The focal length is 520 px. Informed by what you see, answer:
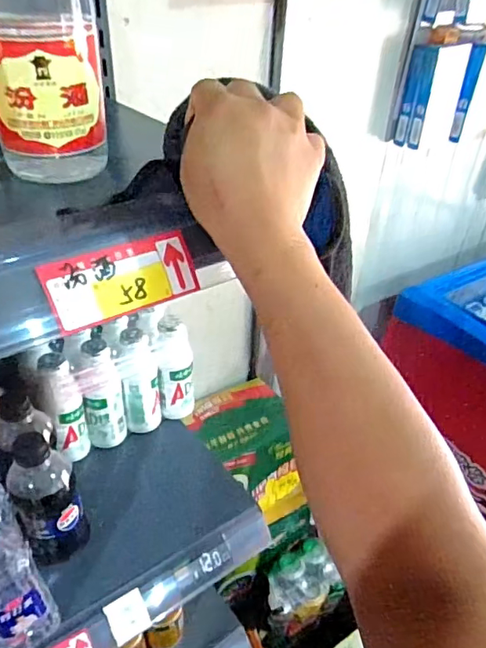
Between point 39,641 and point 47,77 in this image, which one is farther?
point 39,641

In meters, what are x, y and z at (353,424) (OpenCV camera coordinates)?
(0.056, 0.051, 0.257)

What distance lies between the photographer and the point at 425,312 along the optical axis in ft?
4.417

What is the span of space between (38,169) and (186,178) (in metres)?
0.143

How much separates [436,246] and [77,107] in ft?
4.049

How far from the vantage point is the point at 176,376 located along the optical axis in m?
0.671

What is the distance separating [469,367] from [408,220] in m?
0.396

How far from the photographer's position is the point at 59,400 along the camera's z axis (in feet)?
1.929

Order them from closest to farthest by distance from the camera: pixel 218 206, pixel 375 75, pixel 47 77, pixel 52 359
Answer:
pixel 218 206, pixel 47 77, pixel 52 359, pixel 375 75

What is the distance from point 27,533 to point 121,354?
0.747 ft

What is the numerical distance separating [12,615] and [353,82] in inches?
38.48

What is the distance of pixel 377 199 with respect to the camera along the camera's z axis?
1162 millimetres

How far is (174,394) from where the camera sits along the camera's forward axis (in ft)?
2.237

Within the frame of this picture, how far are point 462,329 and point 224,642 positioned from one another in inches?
35.51

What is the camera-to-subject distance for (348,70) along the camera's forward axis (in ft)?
3.197

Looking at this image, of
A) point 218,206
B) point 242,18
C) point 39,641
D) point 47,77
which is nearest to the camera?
point 218,206

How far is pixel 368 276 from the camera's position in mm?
1291

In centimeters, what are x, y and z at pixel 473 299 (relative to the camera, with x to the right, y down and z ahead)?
(62.7, -6.1, 142.6)

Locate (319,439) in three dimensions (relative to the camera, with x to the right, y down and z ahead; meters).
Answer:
(0.040, 0.061, 0.265)

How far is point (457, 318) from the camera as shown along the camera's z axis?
4.162ft

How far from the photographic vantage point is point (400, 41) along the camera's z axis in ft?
3.167

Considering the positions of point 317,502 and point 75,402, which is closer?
point 317,502

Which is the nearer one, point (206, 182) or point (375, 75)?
point (206, 182)
